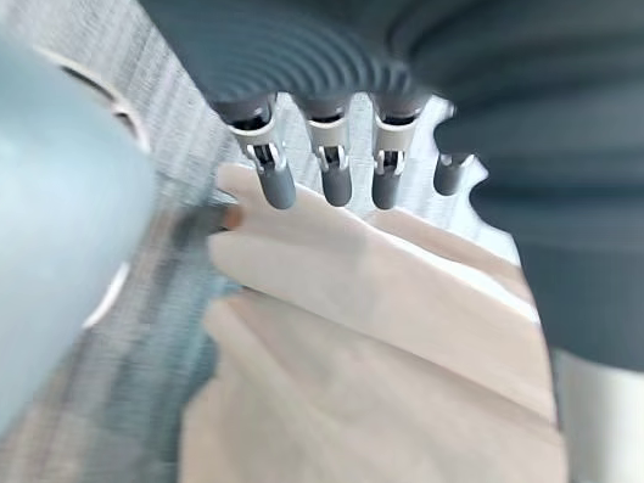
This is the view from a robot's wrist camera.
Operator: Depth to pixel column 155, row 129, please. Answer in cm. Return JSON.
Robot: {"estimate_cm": 54.1}
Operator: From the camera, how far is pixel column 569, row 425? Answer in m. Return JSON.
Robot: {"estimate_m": 0.081}
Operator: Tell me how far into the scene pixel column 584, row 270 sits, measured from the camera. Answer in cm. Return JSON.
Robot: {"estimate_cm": 6.1}
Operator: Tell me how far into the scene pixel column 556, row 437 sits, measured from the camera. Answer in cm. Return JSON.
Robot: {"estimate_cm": 26.1}
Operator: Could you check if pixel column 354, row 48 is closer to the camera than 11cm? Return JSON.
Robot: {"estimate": true}
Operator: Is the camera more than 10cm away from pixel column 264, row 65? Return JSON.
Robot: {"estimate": false}
